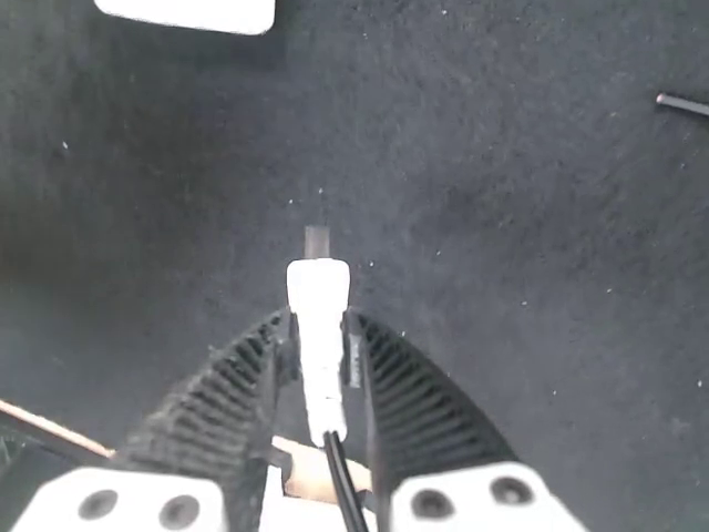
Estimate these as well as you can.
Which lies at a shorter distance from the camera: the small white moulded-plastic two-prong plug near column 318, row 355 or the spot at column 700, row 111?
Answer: the small white moulded-plastic two-prong plug near column 318, row 355
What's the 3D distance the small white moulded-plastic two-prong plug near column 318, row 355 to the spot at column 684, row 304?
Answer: approximately 15.0 cm
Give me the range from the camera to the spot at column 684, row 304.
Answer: approximately 19.1 cm
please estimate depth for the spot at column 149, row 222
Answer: approximately 18.7 cm
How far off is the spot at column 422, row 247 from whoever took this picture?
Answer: approximately 18.7 cm
